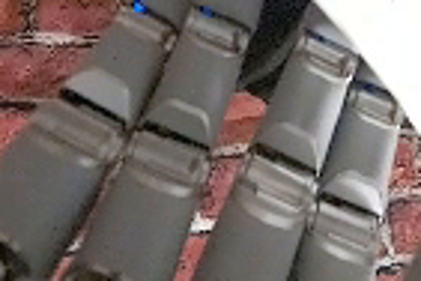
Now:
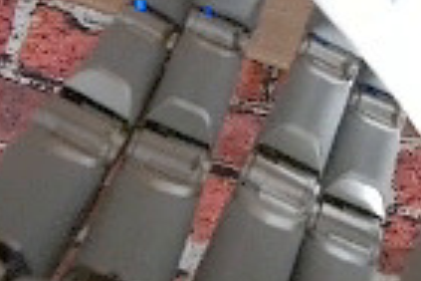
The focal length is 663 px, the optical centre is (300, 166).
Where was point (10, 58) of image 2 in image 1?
out of view
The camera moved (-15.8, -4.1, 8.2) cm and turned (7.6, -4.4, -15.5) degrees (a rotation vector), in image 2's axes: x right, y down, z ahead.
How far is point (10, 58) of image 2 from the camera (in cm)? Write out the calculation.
Same point in image 1: out of view, so can't triangulate
Depth by eye ≈ 61.0 cm
